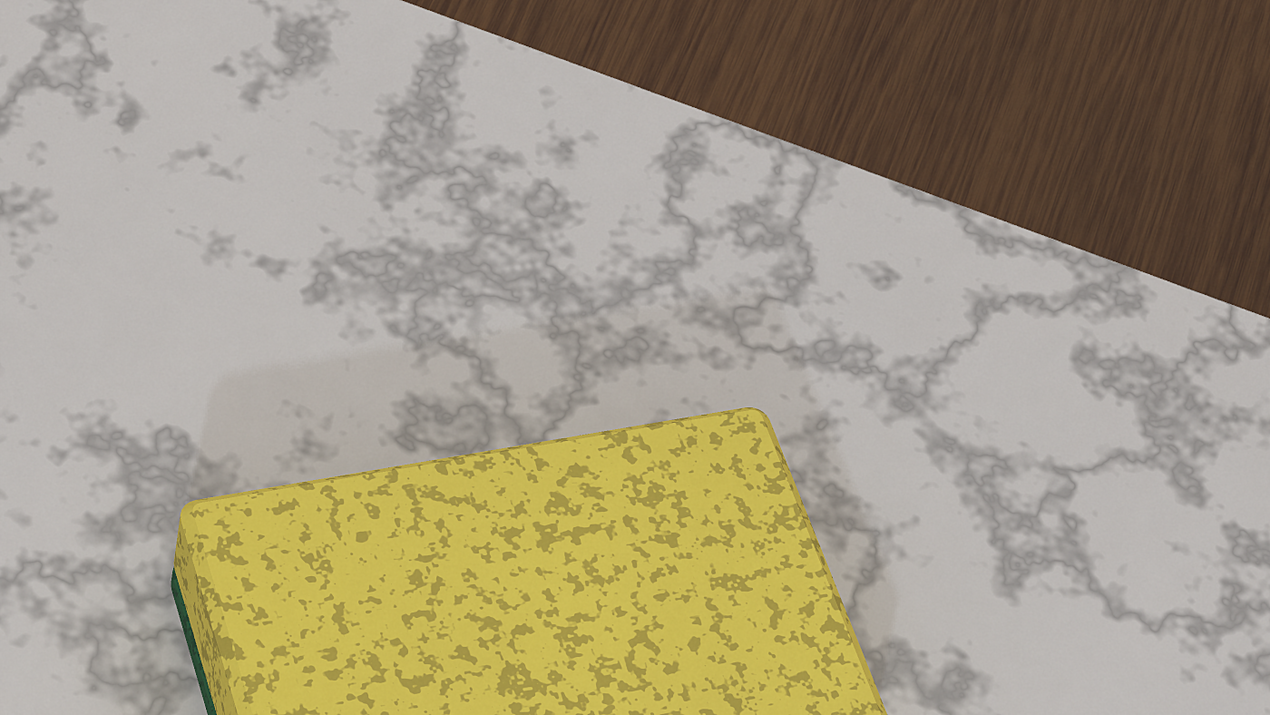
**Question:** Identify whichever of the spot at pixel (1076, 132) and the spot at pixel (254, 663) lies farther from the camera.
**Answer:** The spot at pixel (1076, 132).

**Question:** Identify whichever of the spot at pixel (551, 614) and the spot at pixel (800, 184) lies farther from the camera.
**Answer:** The spot at pixel (800, 184).

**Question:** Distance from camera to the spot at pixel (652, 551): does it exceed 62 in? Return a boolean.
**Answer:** False

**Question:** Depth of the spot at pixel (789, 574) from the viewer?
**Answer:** About 26.7 in.

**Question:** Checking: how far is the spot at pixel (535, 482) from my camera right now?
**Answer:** About 26.8 in.

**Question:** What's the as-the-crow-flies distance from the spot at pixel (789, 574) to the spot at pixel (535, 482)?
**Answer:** About 1.9 in.

